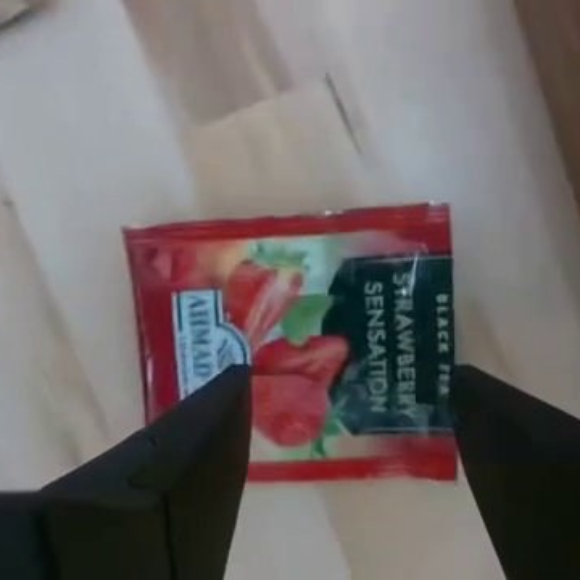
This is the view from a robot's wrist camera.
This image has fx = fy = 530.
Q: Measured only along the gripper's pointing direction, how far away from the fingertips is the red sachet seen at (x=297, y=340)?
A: 1.0 centimetres
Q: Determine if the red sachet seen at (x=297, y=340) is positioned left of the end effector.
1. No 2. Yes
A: 2.
